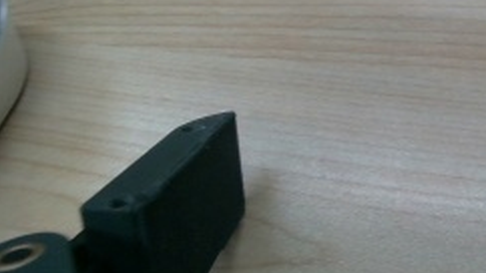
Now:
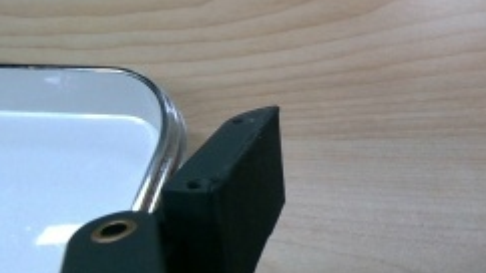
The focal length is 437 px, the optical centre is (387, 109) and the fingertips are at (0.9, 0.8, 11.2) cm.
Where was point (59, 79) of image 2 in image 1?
out of view
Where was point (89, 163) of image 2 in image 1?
out of view
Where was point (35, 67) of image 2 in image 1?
out of view
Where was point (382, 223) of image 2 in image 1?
[270, 170]
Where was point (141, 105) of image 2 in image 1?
out of view
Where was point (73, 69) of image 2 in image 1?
out of view
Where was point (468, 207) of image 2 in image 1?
[390, 159]
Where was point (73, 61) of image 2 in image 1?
out of view
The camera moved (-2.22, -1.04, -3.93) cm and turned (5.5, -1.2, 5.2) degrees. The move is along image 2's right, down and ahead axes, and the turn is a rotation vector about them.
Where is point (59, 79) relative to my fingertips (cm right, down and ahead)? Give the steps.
Same point in image 1: out of view, so can't triangulate
Depth ≈ 15.3 cm
Right of the camera = (x − centre x) × depth ÷ focal length = (59 − 387) × 15.3 ÷ 437 = -11.5 cm
Down from the camera = (y − centre y) × depth ÷ focal length = (79 − 109) × 15.3 ÷ 437 = -1.1 cm
From the fingertips = (right, down, depth) − fingertips = (-11.5, -1.1, 15.3) − (0.9, 0.8, 11.2) = (-12.4, -1.9, 4.1) cm
If I closed now, would that point be between the fingertips? no
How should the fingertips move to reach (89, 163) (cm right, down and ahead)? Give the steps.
Same point in image 1: out of view, so can't triangulate
Depth ≈ 15.5 cm
Right of the camera = (x − centre x) × depth ÷ focal length = (89 − 387) × 15.5 ÷ 437 = -10.6 cm
Down from the camera = (y − centre y) × depth ÷ focal length = (163 − 109) × 15.5 ÷ 437 = 1.9 cm
From the fingertips = (right, down, depth) − fingertips = (-10.6, 1.9, 15.5) − (0.9, 0.8, 11.2) = (-11.5, 1.1, 4.3) cm
If I closed now, would that point be between the fingertips? no
